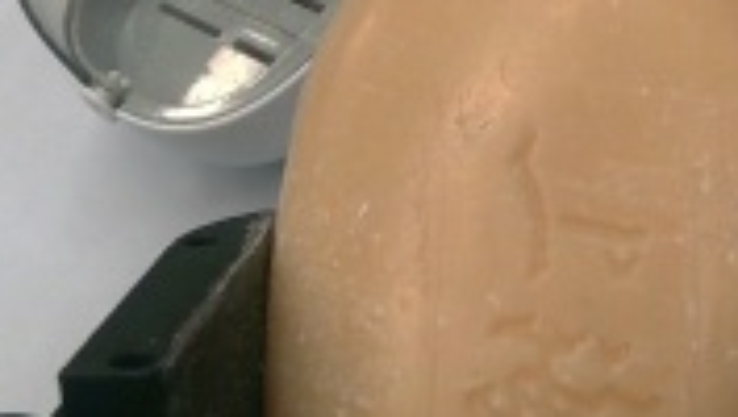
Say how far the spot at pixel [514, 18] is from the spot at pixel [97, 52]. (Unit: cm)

17

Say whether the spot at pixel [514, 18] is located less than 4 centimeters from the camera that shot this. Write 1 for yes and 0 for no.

0

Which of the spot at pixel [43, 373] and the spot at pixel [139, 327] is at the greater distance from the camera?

spot at pixel [43, 373]

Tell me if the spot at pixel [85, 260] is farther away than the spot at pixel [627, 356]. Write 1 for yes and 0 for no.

1

